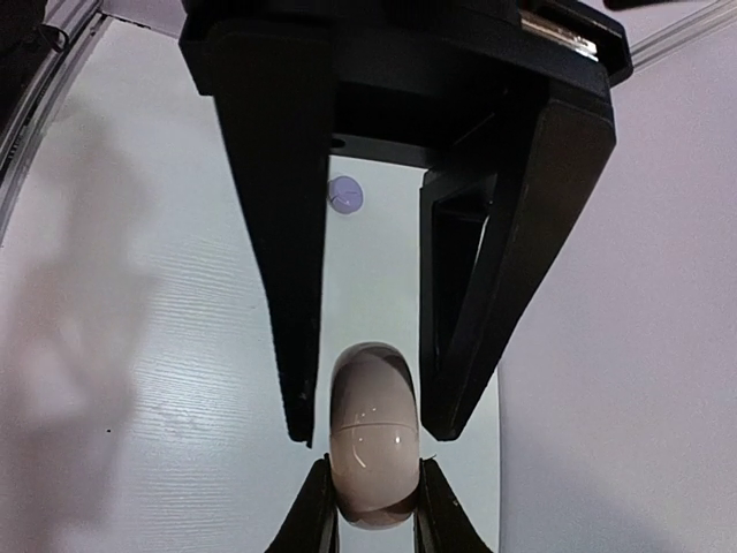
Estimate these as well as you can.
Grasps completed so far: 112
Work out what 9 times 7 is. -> 9 times 7 is 63.
Which of the two, the spot at (372, 438) or the point at (686, 375), is further from the camera? -> The point at (686, 375).
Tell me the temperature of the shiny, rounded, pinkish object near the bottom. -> Can't tell from the photo
Based on this photo, what's the distance between the point at (545, 139) and the point at (294, 218)? No need to be exact. -> 5 cm.
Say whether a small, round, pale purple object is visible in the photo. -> Yes, there is a small, round, pale purple object.
Compare the point at (514, 216) with the point at (621, 424): which one is closer to the camera? -> The point at (514, 216).
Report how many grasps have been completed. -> 112 grasps
What's the spatial distance between the spot at (372, 438) and the point at (514, 216)? No need to be exact. -> 5 cm.
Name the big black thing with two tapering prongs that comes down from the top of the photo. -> A gripper
